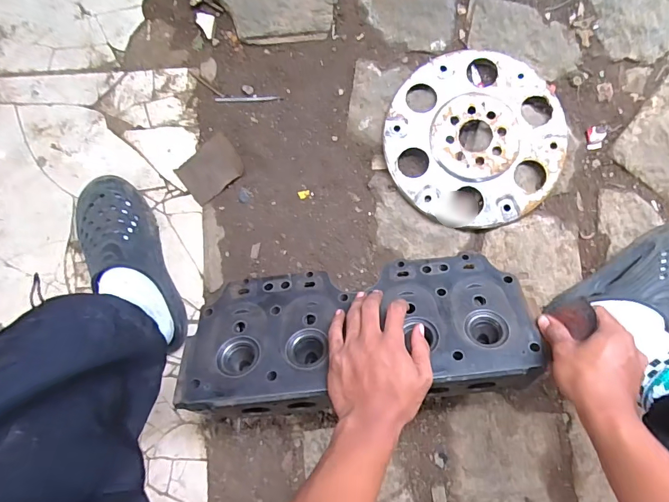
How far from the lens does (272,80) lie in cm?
67.5

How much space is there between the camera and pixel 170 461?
663mm

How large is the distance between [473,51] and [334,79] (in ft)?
0.707

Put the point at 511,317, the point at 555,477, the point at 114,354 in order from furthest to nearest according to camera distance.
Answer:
1. the point at 555,477
2. the point at 511,317
3. the point at 114,354

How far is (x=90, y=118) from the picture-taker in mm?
690

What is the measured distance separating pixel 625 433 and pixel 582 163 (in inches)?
16.97

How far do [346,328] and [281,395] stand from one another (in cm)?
10.3

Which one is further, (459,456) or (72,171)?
(72,171)

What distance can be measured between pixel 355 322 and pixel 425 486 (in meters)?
0.334

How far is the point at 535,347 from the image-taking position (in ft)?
1.534

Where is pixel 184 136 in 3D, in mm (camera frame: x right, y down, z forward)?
(-233, -179, 680)

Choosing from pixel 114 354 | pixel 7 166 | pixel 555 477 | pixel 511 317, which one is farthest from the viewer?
pixel 7 166

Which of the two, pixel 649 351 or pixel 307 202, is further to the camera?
pixel 307 202

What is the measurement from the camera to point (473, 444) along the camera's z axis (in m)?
0.615

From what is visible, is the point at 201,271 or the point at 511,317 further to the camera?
the point at 201,271

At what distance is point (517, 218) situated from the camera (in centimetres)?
61.3

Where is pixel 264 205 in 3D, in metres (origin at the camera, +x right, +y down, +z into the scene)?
(-0.107, -0.071, 0.669)

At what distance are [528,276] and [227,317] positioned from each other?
428 mm

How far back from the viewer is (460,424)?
0.621 metres

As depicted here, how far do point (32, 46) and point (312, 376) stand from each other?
0.685 metres

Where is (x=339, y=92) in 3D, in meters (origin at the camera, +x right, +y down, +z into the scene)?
(0.009, -0.247, 0.662)

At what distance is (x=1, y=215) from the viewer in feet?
2.262

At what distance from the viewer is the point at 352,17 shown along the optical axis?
656 millimetres
